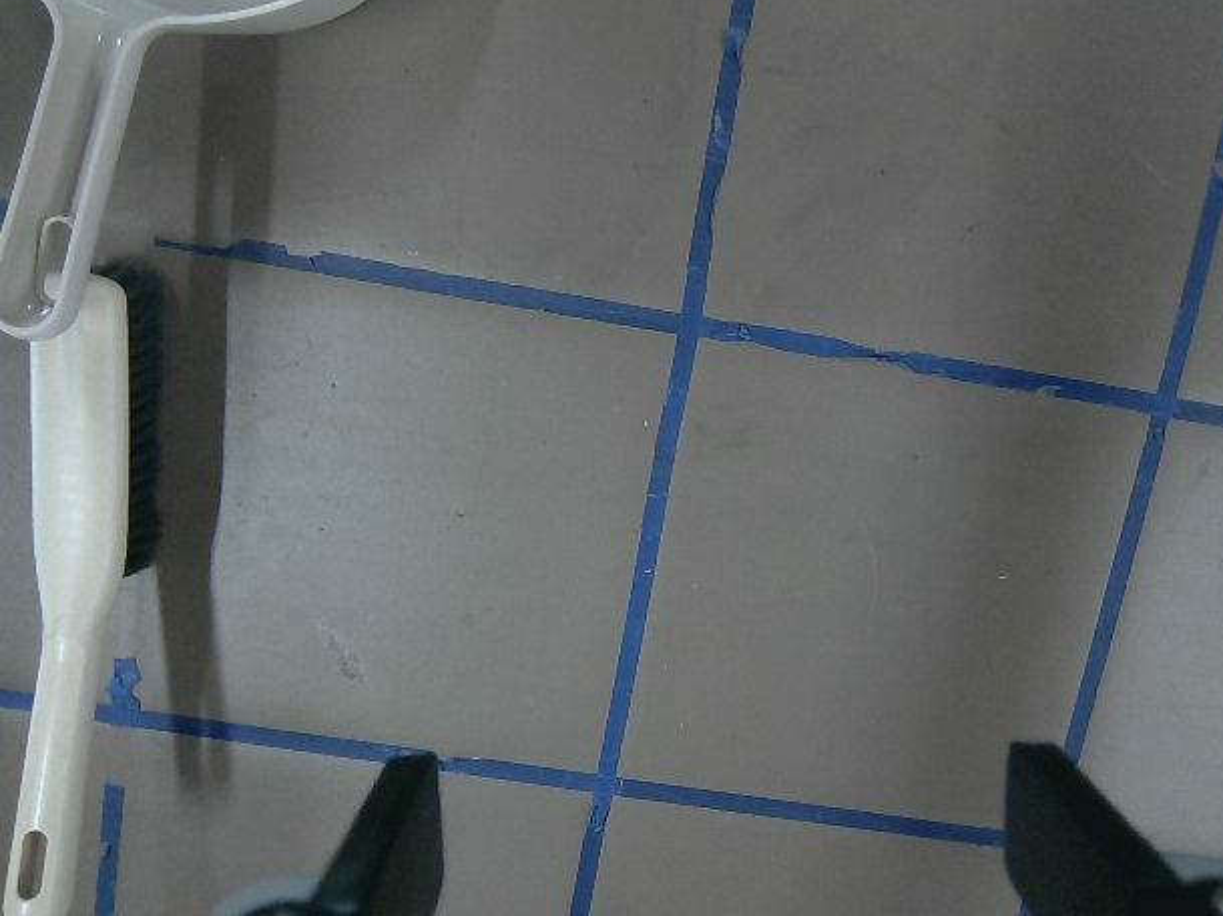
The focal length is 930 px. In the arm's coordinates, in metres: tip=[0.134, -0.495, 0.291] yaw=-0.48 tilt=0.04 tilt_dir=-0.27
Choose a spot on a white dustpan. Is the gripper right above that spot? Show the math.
White dustpan: pixel (109, 1)
Spot straight below the gripper: (650, 489)
Offset right in the picture ~ -0.222 m
Offset up in the picture ~ 0.221 m
Picture right, in the arm's axes = (cos(yaw), sin(yaw)) = (cos(-0.48), sin(-0.48)) = (0.887, -0.462)
Picture up, in the arm's axes = (-sin(yaw), cos(yaw)) = (0.462, 0.887)
Move = offset right * picture right + offset up * picture up = -0.222 * (0.887, -0.462) + 0.221 * (0.462, 0.887) = (-0.095, 0.299) m
New position = tip + move = (0.134, -0.495) + (-0.095, 0.299) = (0.039, -0.196) m
Distance to move = sqrt((-0.095)**2 + 0.299**2) = 0.314 m
Lined up (within 0.02 m)? 0.314 >= 0.02, so no
